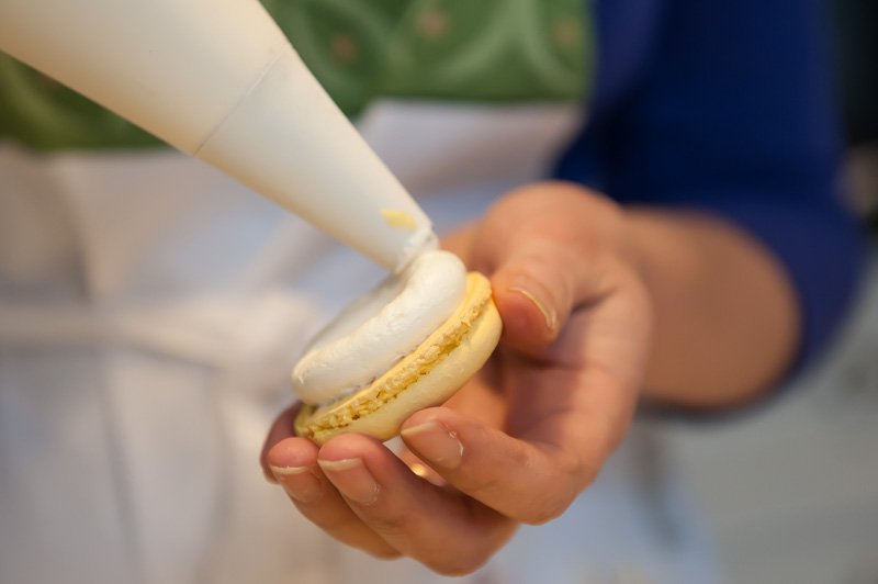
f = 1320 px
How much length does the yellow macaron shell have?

1.8 inches

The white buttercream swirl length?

1.7 inches

